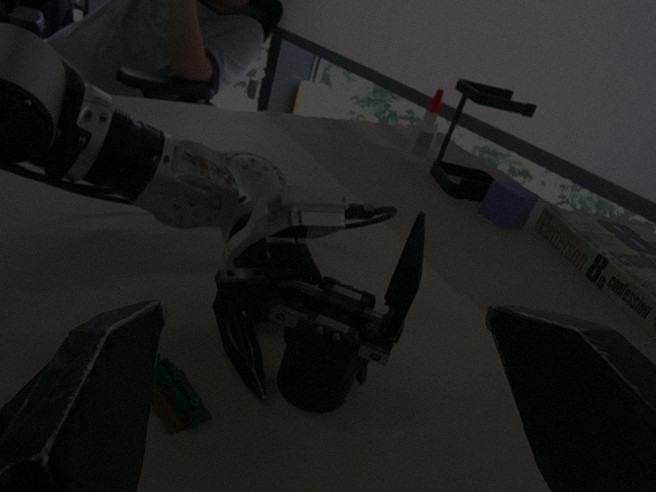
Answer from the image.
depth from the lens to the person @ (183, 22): 129.6 centimeters
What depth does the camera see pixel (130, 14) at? 138.3 centimeters
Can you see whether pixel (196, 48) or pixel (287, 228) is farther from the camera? pixel (196, 48)
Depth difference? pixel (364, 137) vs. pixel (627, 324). 35.2 centimeters
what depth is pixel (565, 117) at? 98.1 centimeters
